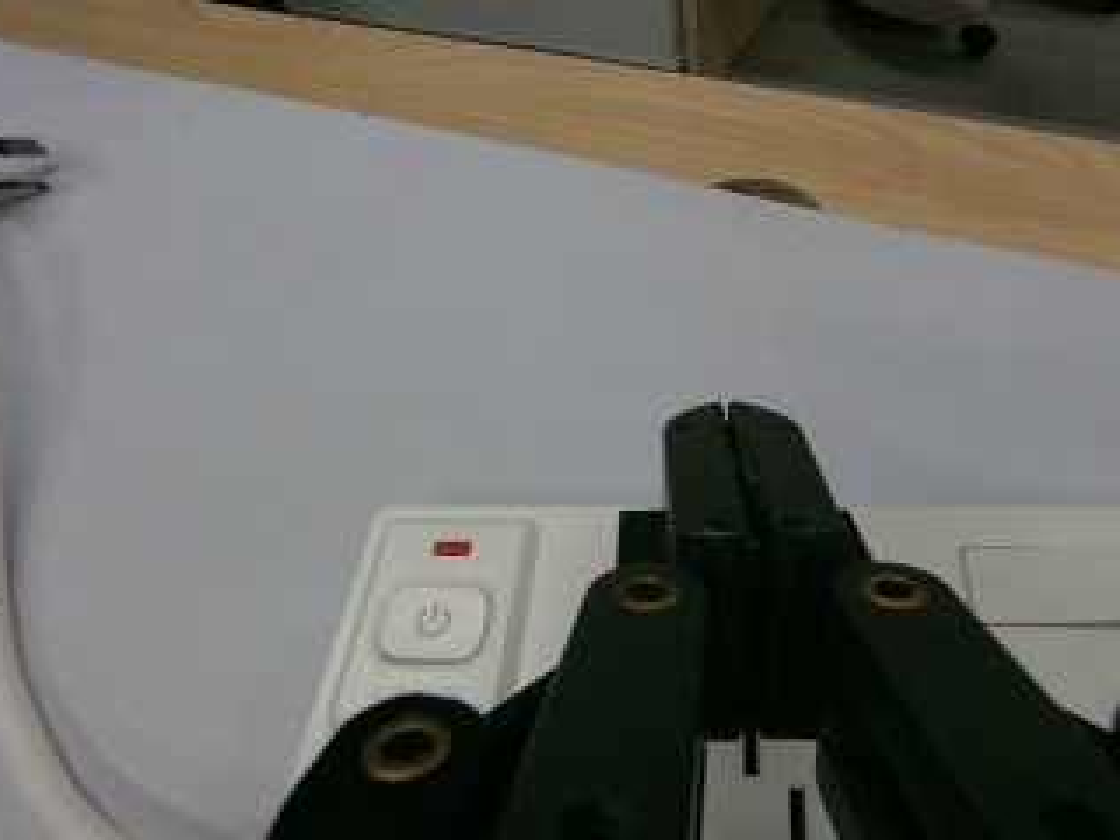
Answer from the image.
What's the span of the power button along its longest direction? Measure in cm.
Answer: 1.7 centimeters
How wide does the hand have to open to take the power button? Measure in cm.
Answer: 1.2 centimeters
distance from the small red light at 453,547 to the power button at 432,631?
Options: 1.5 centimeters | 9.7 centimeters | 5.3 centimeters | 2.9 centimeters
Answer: 1.5 centimeters
